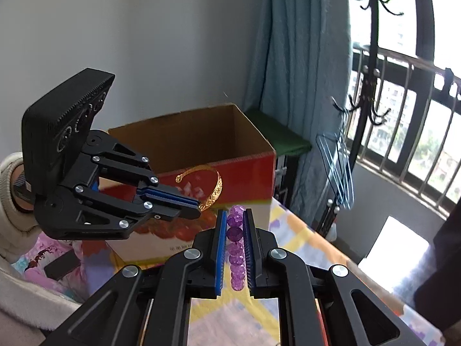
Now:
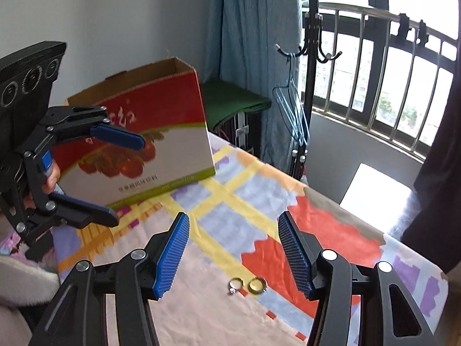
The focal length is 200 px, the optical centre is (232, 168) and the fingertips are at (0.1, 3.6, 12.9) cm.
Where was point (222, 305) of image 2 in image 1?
out of view
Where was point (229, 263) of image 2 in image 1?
[276, 330]
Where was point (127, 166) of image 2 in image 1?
[184, 232]
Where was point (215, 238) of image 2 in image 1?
[266, 306]
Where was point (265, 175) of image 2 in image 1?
[313, 245]
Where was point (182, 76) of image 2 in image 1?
[260, 158]
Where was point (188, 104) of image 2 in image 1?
[258, 183]
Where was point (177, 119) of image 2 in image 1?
[245, 195]
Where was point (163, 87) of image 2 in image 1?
[238, 166]
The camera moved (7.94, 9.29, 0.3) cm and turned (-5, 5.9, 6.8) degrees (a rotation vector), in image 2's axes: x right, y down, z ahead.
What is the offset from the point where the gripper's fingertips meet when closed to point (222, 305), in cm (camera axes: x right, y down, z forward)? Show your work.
In image 1: out of view, so can't triangulate
Depth by eye ≈ 21.5 cm
Right of the camera ≈ -1.3 cm
Down from the camera ≈ 17.9 cm
From the fingertips = (right, down, depth) - fingertips = (-1.3, 17.9, 21.5) - (0.1, 3.6, 12.9) = (-1.4, 14.3, 8.6) cm
If I closed now, would that point be between the fingertips? no
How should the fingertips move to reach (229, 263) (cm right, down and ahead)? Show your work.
In image 1: (276, 330)
Lens distortion: too large to triangulate
Depth by eye ≈ 26.3 cm
Right of the camera ≈ -0.5 cm
Down from the camera ≈ 13.6 cm
From the fingertips = (right, down, depth) - fingertips = (-0.5, 13.6, 26.3) - (0.1, 3.6, 12.9) = (-0.6, 10.0, 13.4) cm
If I closed now, would that point be between the fingertips? no
